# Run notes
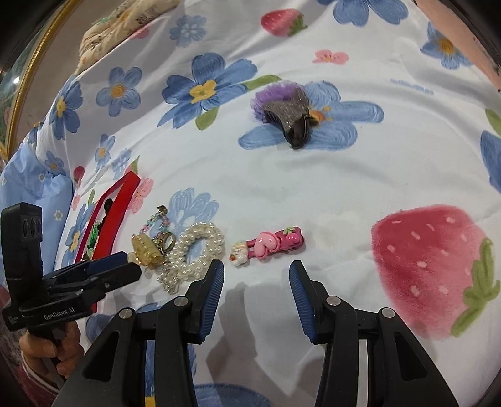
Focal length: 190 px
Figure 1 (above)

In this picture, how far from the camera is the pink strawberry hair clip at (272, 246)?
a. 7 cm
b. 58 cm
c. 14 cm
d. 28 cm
c.
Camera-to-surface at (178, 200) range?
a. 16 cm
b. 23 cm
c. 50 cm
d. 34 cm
b.
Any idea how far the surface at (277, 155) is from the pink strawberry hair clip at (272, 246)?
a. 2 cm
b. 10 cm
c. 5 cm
b.
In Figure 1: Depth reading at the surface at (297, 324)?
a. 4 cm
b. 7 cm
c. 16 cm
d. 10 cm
d.
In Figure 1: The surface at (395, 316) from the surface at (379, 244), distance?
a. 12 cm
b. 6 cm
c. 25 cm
b.
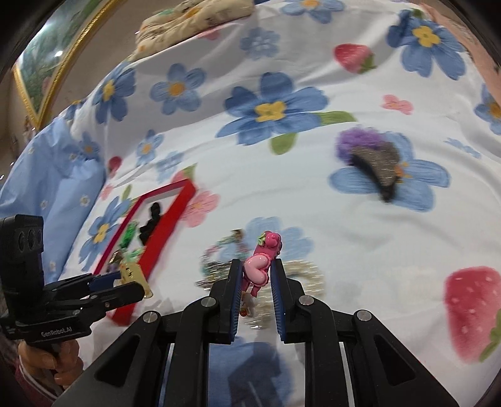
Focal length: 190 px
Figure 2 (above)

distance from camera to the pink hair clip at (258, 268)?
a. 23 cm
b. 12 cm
b.
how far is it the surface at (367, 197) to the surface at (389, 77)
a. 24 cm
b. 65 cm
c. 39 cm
c.
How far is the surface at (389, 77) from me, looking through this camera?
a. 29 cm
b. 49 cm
a.
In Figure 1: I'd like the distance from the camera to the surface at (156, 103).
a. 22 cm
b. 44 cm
b.
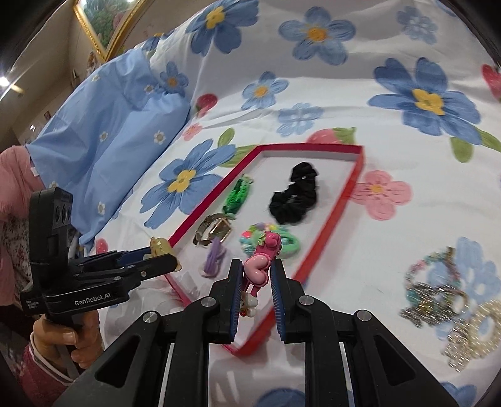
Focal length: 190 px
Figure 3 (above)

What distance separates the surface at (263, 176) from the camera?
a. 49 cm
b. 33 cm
b.
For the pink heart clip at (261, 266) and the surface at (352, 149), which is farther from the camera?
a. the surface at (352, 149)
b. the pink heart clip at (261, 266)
a.
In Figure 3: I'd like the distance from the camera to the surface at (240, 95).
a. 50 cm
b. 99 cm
a.
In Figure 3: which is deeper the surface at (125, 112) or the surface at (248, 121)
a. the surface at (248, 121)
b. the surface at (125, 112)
b.
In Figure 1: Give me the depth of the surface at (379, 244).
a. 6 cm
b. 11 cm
b.
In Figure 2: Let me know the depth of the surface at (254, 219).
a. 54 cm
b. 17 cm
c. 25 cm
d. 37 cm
c.
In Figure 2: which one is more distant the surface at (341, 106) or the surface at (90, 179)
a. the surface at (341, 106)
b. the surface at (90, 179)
b.
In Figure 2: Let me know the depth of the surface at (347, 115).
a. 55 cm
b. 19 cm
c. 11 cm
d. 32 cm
d.
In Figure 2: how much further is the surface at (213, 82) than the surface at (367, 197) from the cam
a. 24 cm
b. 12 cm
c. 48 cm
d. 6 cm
a.
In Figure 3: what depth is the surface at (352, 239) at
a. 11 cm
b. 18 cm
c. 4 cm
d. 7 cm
b.
